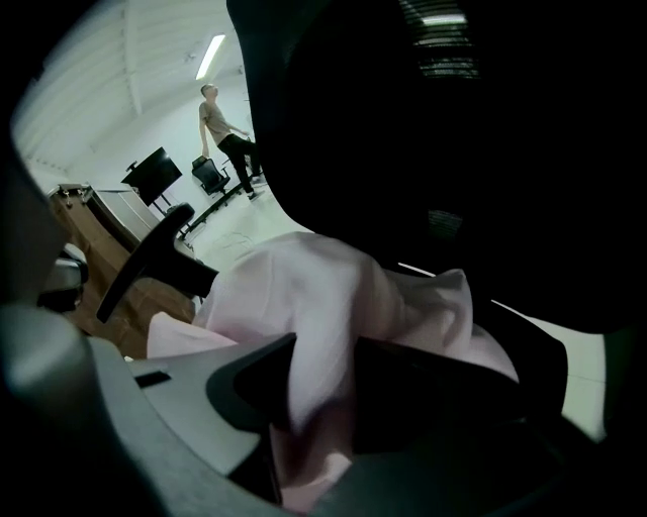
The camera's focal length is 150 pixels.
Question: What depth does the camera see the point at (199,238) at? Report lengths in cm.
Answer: 210 cm

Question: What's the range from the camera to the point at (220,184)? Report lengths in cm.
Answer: 247 cm

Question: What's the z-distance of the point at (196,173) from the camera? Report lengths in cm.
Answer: 236 cm

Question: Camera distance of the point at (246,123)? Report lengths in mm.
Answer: 2751 mm

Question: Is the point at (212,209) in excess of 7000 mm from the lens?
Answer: nope

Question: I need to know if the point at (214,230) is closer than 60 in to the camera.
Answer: nope

